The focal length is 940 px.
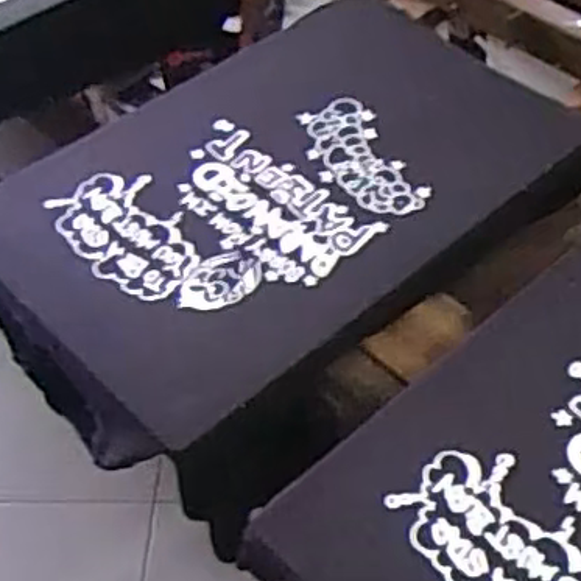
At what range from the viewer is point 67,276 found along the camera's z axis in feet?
2.94

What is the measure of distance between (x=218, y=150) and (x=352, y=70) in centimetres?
22.6

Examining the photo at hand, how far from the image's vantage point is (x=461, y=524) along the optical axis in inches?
28.21

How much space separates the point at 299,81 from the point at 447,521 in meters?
0.59

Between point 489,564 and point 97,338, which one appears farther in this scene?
point 97,338

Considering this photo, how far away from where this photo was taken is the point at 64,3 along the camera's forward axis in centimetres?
122.1

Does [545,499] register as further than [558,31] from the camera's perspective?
No

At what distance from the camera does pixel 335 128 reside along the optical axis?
1.02m

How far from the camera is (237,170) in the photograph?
0.98m

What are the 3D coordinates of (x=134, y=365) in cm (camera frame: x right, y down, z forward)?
(-13.7, 6.6, 83.5)

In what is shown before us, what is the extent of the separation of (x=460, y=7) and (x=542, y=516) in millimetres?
698

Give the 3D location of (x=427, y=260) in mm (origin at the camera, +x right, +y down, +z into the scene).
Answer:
(133, -29, 902)

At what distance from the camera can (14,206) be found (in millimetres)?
957

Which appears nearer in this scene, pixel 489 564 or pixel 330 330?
pixel 489 564

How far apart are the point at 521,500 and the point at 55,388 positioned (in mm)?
434

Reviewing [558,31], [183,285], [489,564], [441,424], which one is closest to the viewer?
[489,564]

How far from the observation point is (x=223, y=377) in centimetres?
82.2

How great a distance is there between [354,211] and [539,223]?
0.611 feet

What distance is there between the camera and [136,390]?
0.82m

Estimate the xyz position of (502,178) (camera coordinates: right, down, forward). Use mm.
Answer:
(219, -116, 961)

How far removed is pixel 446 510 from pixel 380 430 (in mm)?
90

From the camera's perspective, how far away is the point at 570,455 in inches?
29.77

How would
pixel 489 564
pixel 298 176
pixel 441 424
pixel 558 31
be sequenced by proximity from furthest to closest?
1. pixel 558 31
2. pixel 298 176
3. pixel 441 424
4. pixel 489 564
